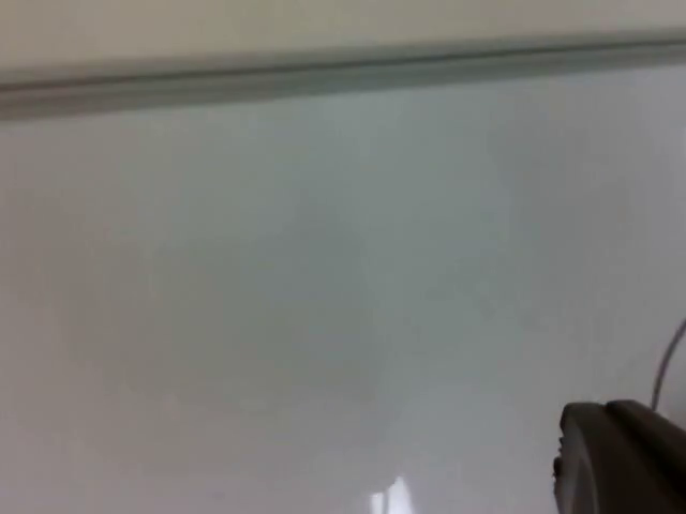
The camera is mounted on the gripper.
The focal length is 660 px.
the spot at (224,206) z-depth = 23.4 cm
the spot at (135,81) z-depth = 23.3 cm
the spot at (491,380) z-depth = 25.0 cm
